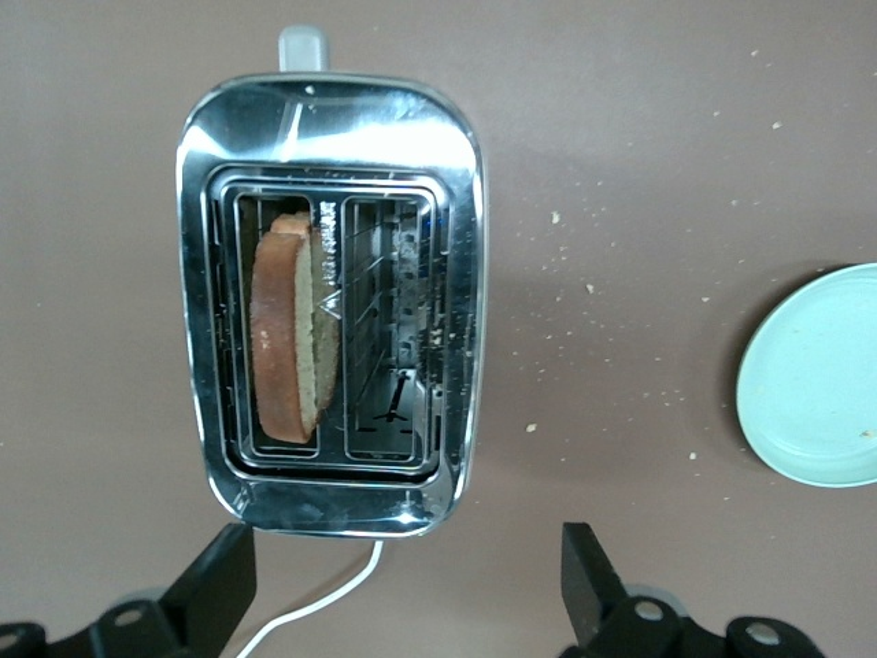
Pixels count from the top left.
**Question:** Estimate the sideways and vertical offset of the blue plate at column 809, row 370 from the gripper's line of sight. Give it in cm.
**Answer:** right 32.7cm / up 0.6cm

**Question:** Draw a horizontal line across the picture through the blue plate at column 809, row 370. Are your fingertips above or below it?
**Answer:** below

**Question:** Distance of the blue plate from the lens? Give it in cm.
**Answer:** 45.6cm

